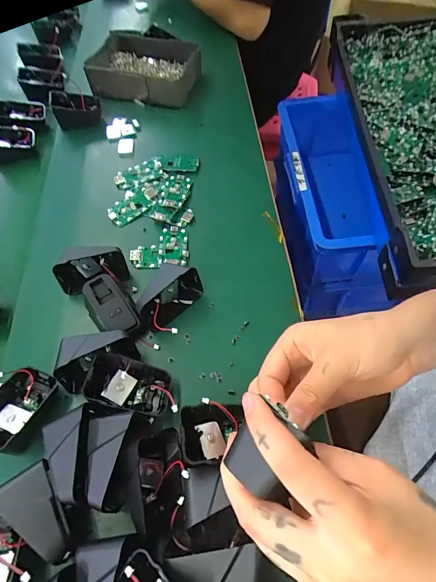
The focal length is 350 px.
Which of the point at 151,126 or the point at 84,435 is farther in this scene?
the point at 151,126

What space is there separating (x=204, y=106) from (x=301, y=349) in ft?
1.45

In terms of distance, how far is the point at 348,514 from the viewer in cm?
15.7

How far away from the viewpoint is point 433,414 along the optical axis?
33.2 cm

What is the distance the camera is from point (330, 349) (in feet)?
0.78

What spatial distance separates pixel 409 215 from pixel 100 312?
1.560 ft

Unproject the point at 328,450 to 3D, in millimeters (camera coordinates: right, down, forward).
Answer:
(68, 98, 214)

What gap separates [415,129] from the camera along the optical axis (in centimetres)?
57.7

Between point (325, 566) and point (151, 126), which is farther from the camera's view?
point (151, 126)

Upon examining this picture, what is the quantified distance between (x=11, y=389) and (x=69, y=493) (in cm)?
11.4

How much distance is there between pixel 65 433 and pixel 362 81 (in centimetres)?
72.9

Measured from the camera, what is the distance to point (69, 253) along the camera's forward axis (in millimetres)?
346

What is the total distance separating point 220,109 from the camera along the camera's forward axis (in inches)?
20.51

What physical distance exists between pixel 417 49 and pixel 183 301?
0.69 metres

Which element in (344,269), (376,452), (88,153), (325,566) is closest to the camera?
(325,566)

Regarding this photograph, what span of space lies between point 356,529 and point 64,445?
0.676 ft

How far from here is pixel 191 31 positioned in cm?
71.5

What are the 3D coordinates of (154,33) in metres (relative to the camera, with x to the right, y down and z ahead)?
(-0.109, -0.443, 0.596)

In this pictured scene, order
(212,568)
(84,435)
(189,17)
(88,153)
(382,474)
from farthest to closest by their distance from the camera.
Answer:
(189,17) > (88,153) > (84,435) > (212,568) > (382,474)

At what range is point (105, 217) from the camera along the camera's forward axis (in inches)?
16.65

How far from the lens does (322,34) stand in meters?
1.17

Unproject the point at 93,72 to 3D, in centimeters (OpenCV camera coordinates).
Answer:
(-19.2, -33.8, 53.6)
